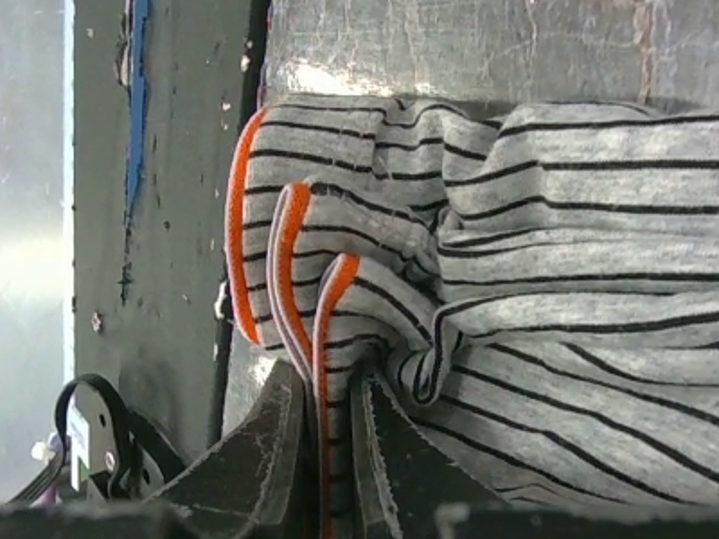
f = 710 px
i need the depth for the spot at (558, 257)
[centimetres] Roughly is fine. Roughly 11cm from the viewpoint.
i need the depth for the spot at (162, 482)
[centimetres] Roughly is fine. Roughly 9cm from the viewpoint.
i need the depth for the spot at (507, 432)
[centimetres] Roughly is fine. Roughly 12cm from the viewpoint.
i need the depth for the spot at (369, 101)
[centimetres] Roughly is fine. Roughly 14cm from the viewpoint.
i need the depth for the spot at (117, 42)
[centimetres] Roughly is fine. Roughly 23cm from the viewpoint.
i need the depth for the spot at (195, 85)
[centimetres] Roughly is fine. Roughly 21cm from the viewpoint.
